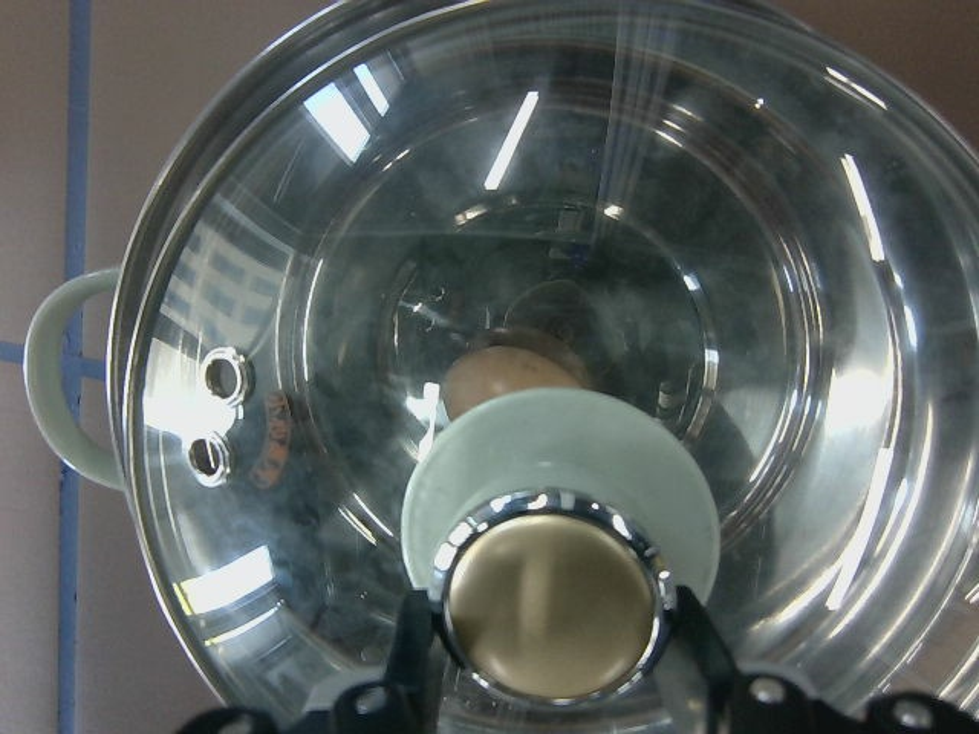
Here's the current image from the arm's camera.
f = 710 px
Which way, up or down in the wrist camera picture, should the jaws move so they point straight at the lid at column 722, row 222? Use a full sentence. The gripper, to aim squarely at the lid at column 722, row 222, must move in the image up.
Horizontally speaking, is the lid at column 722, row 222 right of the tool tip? Yes.
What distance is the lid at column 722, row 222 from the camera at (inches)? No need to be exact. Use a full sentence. The image puts the lid at column 722, row 222 at a depth of 9 inches.
